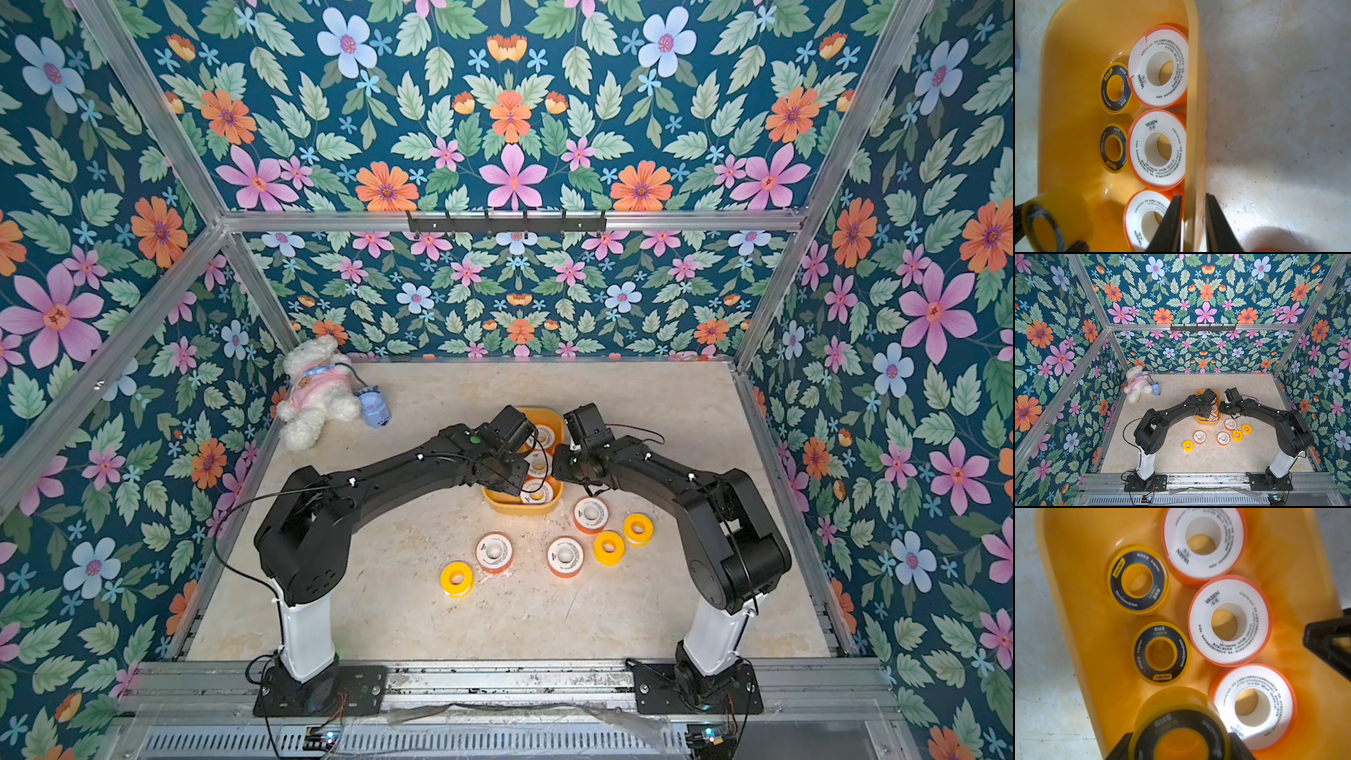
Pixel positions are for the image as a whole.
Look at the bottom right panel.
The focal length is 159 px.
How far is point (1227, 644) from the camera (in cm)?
13.7
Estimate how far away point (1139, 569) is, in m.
0.151
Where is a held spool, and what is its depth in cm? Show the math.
Position in the image: (1179, 756)
Opposite edges: (1131, 738), (1228, 740)
Size in pixels = √((1228 - 1131)² + (740 - 738)²) = 97 px
Physical size ≈ 4.5 cm
Depth = focal length × physical size / size in pixels = 159 × 4.5 / 97 = 7.4 cm
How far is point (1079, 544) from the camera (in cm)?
12.7
